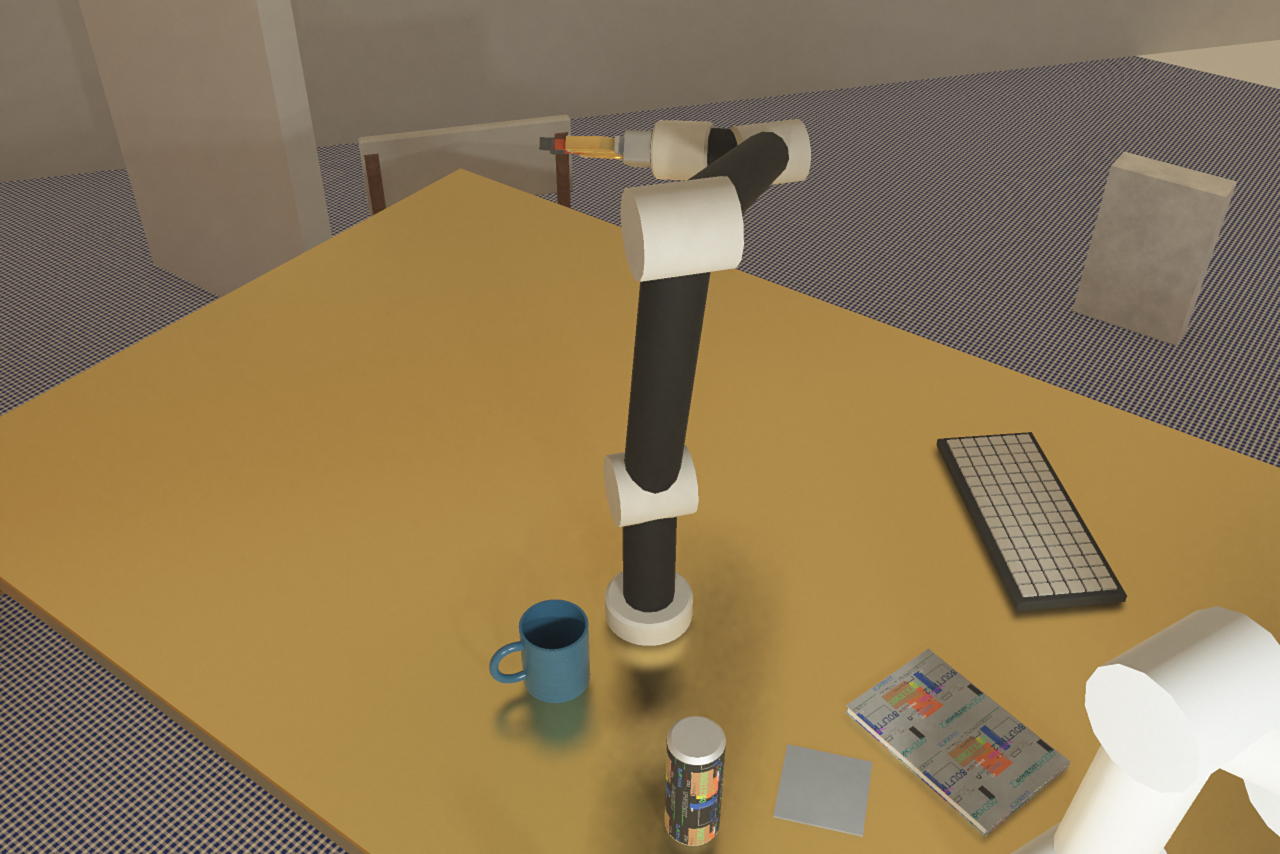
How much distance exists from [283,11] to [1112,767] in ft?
8.312

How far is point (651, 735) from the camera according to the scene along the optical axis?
1253 mm

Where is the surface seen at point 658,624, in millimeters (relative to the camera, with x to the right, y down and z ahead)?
(20, 215, 1327)

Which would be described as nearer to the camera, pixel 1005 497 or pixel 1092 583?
pixel 1092 583

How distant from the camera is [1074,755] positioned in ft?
4.051

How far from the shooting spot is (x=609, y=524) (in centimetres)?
150.0

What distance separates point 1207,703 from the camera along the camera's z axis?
763 millimetres

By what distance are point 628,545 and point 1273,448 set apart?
2291mm

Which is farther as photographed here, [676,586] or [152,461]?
[152,461]

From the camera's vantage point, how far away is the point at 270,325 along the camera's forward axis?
184.2 cm

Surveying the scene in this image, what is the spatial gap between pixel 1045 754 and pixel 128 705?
5.922 feet

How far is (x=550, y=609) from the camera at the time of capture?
1.295 meters

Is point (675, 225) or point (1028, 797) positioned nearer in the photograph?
point (675, 225)

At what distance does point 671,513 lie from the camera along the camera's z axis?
1245 millimetres

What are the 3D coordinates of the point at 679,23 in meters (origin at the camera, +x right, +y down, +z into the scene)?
(0.141, -1.436, 4.327)

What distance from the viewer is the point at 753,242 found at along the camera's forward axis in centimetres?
374.3

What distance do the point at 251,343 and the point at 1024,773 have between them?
122.2 cm
